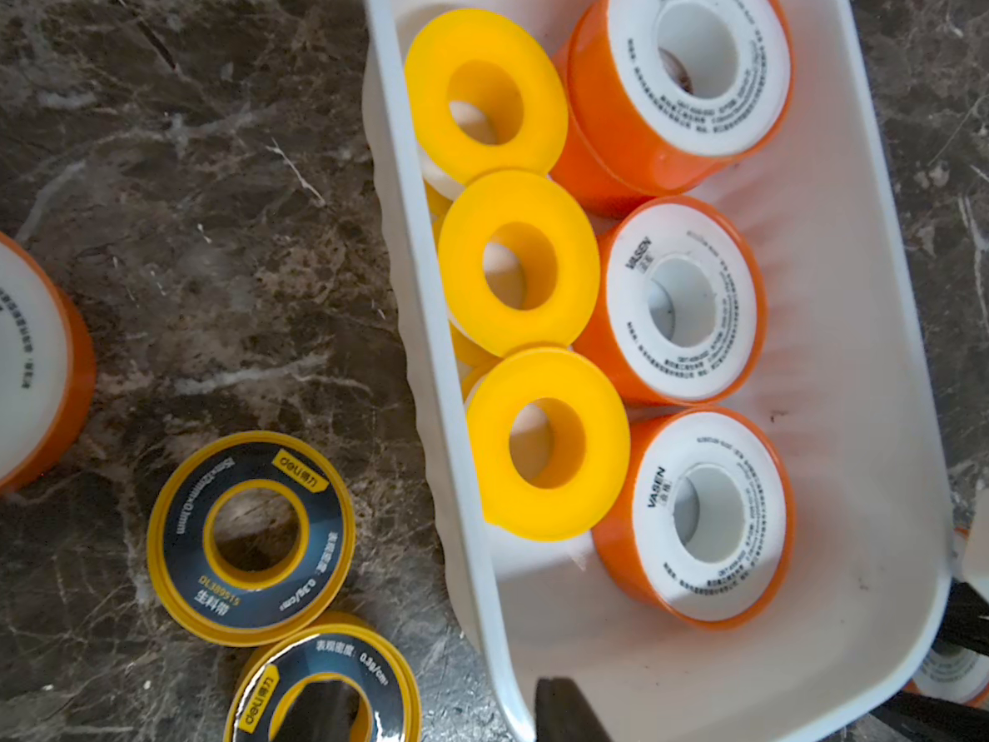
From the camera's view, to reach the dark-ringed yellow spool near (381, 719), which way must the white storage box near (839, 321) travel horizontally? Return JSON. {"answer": "left"}
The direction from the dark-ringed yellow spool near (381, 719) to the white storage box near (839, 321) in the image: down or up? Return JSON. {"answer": "up"}
